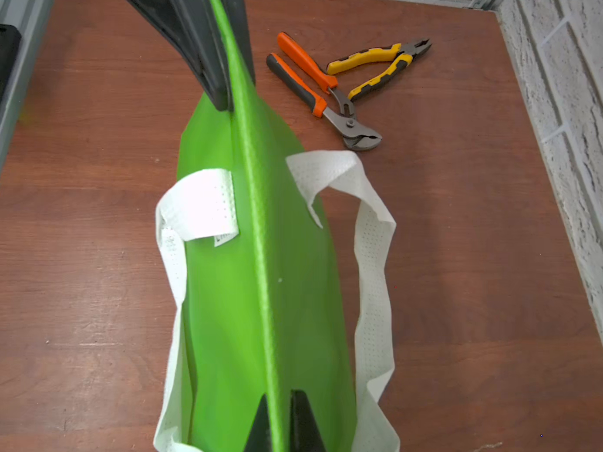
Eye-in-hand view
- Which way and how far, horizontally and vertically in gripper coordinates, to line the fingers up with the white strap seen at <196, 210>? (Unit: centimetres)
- left: 3.7 centimetres, up: 4.6 centimetres
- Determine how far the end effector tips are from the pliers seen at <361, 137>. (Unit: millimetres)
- 349 millimetres
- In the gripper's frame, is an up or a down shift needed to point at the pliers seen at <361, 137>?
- up
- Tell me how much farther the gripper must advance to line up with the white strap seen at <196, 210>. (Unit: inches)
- 2.0 inches
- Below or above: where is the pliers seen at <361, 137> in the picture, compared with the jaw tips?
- above
